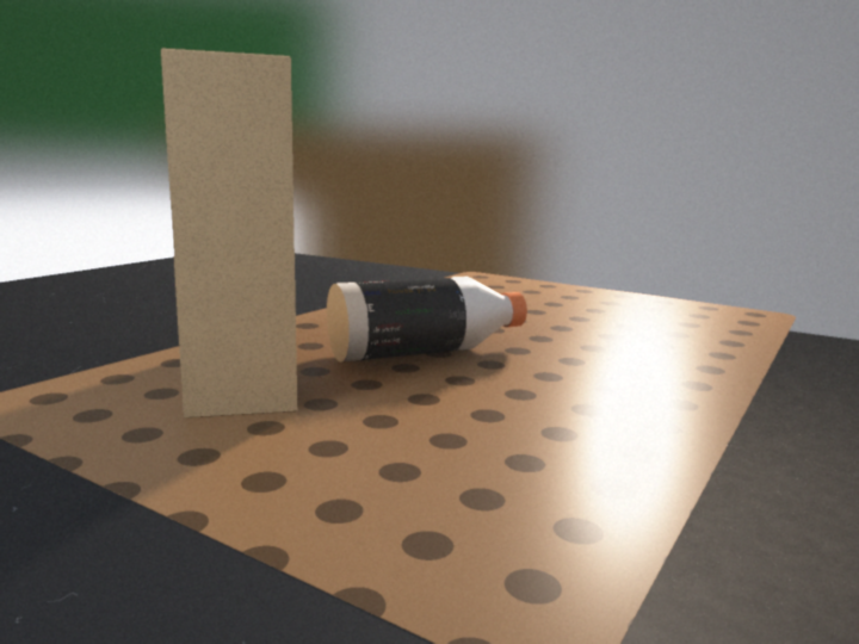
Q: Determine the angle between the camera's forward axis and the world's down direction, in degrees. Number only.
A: 76
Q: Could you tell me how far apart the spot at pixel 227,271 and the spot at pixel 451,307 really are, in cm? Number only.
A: 19.4
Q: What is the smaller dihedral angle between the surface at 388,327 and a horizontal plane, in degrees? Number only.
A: 87
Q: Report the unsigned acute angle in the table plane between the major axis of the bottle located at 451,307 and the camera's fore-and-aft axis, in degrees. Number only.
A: 66
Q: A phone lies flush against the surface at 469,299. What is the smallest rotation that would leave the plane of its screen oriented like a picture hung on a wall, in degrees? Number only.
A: 35
